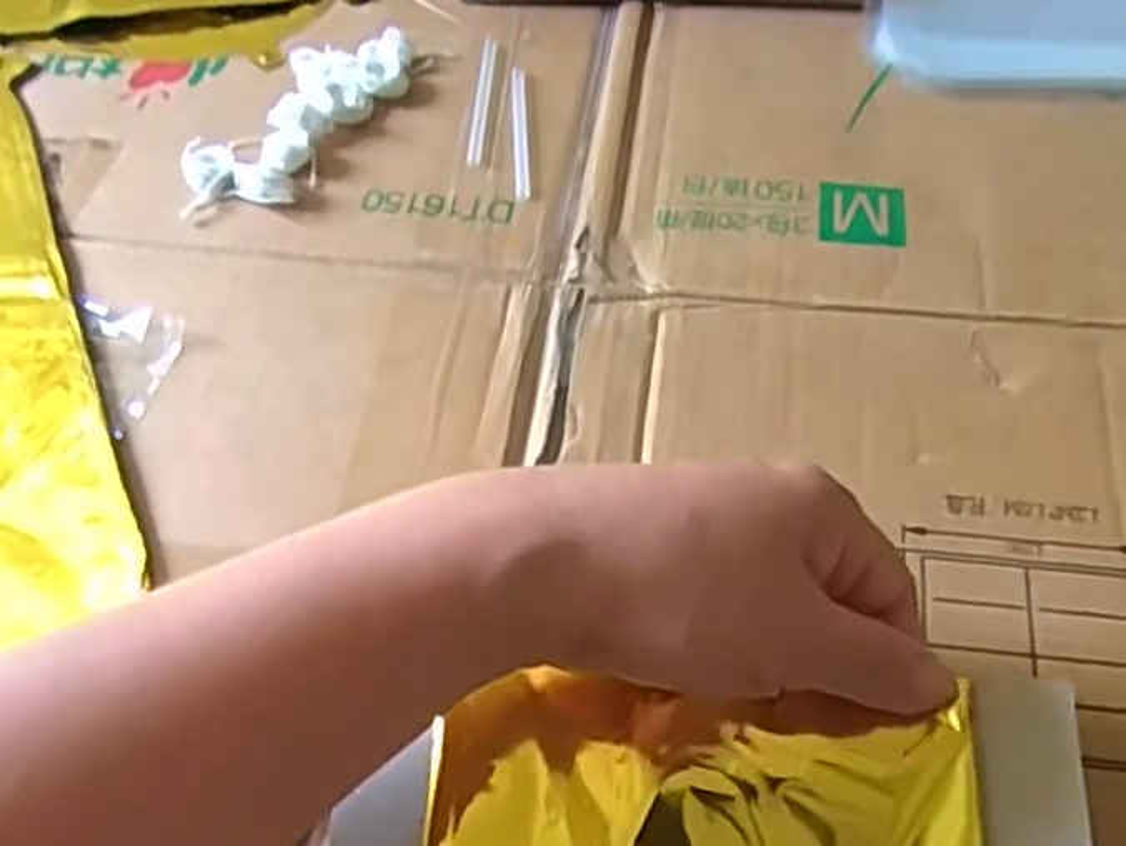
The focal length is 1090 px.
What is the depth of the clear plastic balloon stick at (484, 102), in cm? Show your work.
Opposite edges: (492, 38), (473, 167)
True span: about 5.8 cm
Apparent span = sqrt((492 - 473)^2 + (167 - 38)^2) = 130 px
Depth = focal length * true span / apparent span = 1090 * 5.8 / 130 = 48.6 cm
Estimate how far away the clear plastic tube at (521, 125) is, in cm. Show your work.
Opposite edges: (518, 67), (523, 200)
True span: about 5.8 cm
Apparent span = sqrt((523 - 518)^2 + (200 - 67)^2) = 133 px
Depth = focal length * true span / apparent span = 1090 * 5.8 / 133 = 47.5 cm
